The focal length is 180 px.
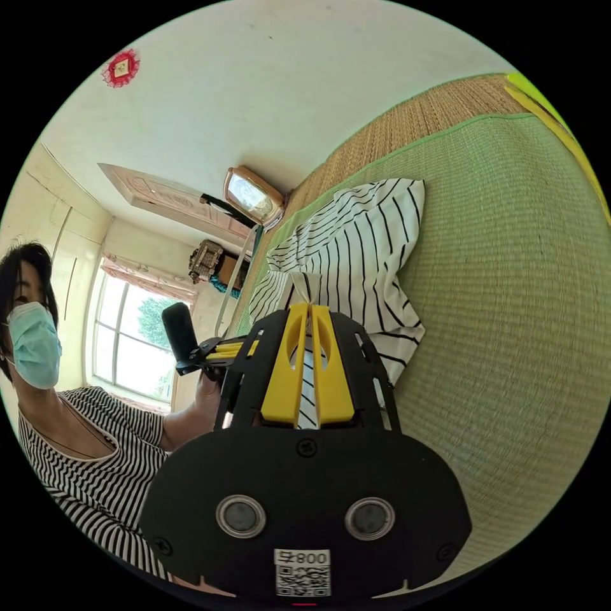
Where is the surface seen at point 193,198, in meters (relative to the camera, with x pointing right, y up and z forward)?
(-1.033, 1.023, 1.236)

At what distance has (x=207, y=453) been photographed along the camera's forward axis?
0.130 ft

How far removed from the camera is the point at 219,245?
2235mm

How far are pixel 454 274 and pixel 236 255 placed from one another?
2.83 meters

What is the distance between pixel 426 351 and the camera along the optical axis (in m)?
0.15

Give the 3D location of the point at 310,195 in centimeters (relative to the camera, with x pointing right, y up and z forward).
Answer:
(0.9, 43.8, 58.9)

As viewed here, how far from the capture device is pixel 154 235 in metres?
2.39

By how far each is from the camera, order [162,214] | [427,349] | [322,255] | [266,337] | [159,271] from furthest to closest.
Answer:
[159,271], [162,214], [322,255], [427,349], [266,337]

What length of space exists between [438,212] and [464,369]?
181 mm

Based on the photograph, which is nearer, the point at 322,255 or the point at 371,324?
the point at 371,324

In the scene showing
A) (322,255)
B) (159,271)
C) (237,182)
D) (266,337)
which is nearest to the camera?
(266,337)

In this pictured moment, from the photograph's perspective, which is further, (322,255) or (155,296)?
(155,296)

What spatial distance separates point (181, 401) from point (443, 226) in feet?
13.70

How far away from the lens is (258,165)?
68.2 cm

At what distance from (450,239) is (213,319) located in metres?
3.46

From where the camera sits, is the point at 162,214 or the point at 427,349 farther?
the point at 162,214

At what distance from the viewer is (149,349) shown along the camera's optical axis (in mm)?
2586

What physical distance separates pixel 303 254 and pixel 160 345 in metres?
3.69

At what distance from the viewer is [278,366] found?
0.251 ft

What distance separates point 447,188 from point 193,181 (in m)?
1.45

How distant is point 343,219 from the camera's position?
0.33m

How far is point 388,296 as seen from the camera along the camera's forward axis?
0.621 feet

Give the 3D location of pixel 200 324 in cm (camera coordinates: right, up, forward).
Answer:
(-197.5, -23.6, 295.8)
